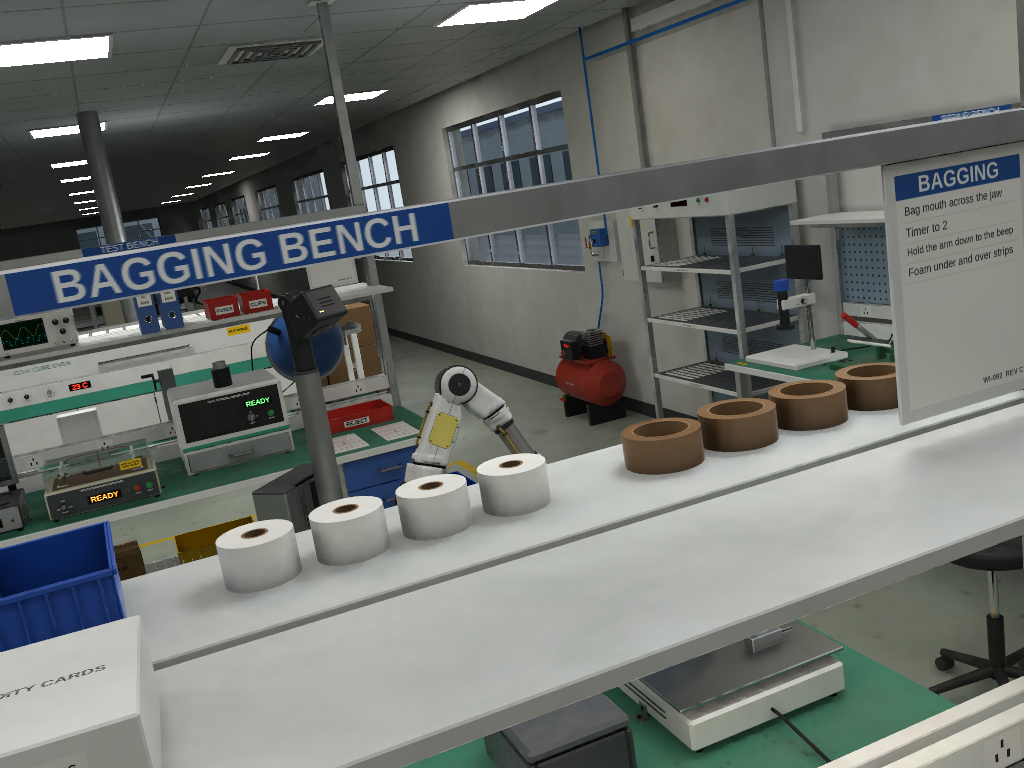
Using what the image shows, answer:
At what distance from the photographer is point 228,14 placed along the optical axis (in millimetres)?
4582

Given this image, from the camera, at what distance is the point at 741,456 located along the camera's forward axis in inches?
51.98

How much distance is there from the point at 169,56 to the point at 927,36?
391.7 cm

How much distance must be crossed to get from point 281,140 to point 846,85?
9593 mm

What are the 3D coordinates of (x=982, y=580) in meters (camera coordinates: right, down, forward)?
(1.895, 0.791, 3.922)

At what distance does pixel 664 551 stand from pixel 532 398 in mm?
7316

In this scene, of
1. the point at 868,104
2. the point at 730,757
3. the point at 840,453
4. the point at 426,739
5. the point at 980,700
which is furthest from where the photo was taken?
the point at 868,104

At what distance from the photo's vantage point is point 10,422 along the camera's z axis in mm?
6979

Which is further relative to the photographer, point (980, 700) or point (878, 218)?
point (878, 218)

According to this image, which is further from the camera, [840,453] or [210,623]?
[840,453]

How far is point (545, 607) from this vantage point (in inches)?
37.56

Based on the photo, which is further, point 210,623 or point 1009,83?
point 1009,83

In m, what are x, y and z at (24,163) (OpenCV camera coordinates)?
(-5.231, -2.366, 10.452)

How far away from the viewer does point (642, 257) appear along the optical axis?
5.908 metres

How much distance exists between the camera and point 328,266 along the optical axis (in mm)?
4737

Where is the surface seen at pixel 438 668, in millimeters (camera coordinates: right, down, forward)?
(-65, 253, 866)

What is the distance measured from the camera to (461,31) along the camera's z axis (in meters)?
6.159

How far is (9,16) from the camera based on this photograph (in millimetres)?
3968

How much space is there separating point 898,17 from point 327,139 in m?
10.845

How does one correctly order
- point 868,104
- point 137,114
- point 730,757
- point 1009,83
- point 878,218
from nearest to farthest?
point 730,757 → point 1009,83 → point 878,218 → point 868,104 → point 137,114

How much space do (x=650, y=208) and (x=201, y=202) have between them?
29814 mm

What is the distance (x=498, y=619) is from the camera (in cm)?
94.4

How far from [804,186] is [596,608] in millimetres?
4582
